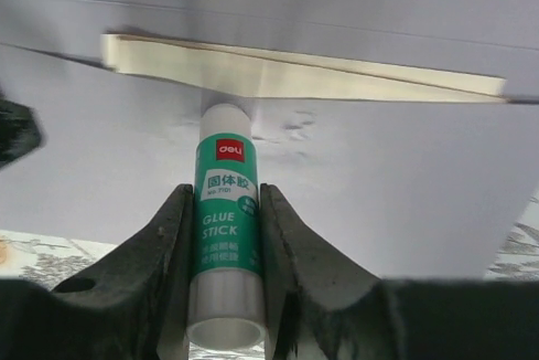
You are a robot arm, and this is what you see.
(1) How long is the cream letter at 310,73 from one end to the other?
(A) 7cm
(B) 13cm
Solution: (B)
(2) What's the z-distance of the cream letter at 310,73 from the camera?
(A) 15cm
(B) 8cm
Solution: (A)
